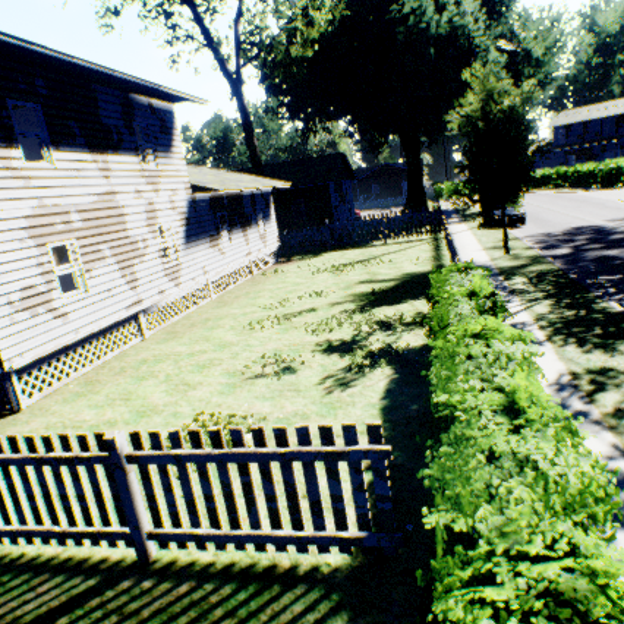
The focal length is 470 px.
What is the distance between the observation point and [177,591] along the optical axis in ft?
17.0

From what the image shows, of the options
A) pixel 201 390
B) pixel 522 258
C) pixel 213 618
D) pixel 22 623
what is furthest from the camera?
pixel 522 258

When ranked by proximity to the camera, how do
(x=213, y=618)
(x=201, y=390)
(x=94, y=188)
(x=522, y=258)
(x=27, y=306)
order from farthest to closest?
1. (x=522, y=258)
2. (x=94, y=188)
3. (x=27, y=306)
4. (x=201, y=390)
5. (x=213, y=618)

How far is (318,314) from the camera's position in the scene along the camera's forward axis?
15.4m

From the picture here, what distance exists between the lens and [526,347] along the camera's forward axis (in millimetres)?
5310

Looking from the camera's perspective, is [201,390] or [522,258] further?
[522,258]

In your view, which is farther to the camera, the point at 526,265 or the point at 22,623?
the point at 526,265

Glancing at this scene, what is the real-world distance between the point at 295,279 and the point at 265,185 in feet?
19.3

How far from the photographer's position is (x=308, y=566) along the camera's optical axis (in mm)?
5187

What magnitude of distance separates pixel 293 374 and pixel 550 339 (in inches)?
221

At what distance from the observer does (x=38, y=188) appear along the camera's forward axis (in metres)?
12.0

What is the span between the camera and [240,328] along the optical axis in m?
15.2

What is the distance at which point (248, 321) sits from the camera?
1596 cm

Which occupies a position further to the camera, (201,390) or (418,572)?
(201,390)

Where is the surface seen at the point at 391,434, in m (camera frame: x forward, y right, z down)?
(7.48, 1.28, 1.93)

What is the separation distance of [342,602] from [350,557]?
22.5 inches

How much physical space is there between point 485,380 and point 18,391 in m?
10.5

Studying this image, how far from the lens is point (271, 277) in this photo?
23.9 metres

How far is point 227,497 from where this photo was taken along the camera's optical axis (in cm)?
529

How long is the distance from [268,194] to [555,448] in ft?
87.0

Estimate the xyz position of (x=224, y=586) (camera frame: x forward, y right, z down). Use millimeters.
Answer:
(5129, -911, 2901)

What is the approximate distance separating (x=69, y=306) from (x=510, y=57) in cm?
4435

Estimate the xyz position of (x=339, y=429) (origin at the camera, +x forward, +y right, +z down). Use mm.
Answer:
(7897, 469, 1957)
